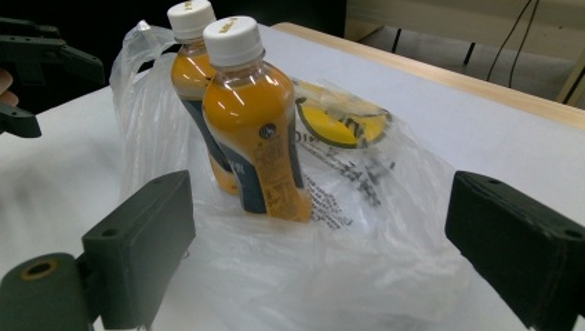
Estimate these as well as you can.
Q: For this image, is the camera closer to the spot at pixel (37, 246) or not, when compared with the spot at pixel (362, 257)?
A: No.
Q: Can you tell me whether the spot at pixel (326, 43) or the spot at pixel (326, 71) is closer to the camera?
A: The spot at pixel (326, 71).
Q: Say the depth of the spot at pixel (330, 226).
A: 253 millimetres.
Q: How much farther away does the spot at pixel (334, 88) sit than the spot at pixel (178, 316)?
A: 188 millimetres.
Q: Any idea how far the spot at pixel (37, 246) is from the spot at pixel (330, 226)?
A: 277 millimetres.
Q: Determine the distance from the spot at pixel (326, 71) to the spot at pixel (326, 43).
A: 127 millimetres.
